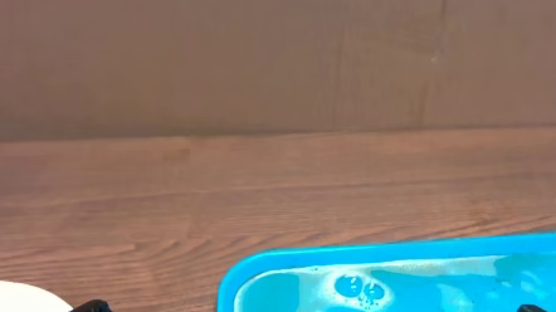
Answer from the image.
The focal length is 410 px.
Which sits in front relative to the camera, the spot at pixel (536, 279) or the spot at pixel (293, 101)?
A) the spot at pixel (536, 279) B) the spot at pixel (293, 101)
A
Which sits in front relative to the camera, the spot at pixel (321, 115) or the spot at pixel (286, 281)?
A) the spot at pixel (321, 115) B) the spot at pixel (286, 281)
B
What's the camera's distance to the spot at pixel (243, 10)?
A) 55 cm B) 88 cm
A
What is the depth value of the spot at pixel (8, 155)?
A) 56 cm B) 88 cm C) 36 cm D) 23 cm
A
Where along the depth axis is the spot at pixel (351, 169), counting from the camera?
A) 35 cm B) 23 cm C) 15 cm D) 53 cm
D
